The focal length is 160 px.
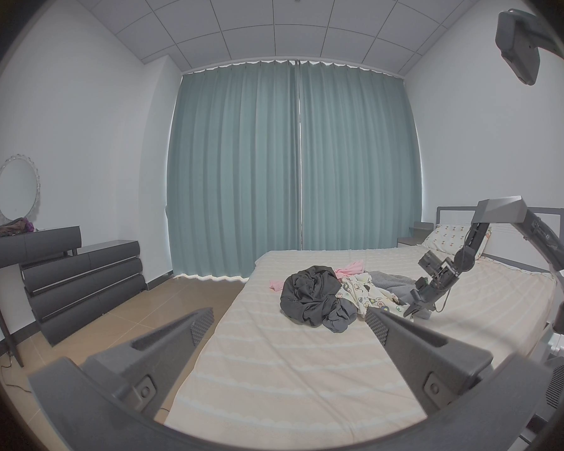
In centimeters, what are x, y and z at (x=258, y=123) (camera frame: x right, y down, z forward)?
(-28.0, -118.3, 171.3)

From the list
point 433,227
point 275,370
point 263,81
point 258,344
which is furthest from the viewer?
point 263,81

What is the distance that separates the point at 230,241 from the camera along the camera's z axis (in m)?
1.855

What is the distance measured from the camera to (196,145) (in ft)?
5.758

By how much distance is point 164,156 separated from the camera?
1.709 metres

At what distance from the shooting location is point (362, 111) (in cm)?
166.1

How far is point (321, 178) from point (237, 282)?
1.537m

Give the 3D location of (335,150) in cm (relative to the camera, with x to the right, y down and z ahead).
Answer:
(61.2, -87.1, 172.6)

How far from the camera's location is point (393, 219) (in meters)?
1.765

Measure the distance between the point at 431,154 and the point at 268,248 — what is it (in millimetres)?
2342

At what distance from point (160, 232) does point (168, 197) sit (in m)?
0.453

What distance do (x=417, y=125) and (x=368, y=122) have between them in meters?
0.784

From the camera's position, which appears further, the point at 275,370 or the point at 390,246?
the point at 390,246

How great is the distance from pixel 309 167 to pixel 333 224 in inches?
27.38

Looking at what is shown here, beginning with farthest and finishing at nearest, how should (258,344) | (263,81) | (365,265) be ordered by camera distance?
(263,81) → (365,265) → (258,344)

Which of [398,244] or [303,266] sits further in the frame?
[398,244]

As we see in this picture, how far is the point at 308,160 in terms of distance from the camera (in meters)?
1.740

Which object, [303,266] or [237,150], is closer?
[303,266]

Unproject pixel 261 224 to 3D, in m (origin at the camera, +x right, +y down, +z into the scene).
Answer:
(-0.227, -0.011, 1.817)

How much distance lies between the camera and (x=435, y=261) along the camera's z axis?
335 mm

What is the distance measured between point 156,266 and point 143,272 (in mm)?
216

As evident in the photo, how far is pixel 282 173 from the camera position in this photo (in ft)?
5.751

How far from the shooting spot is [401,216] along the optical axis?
1.765 meters
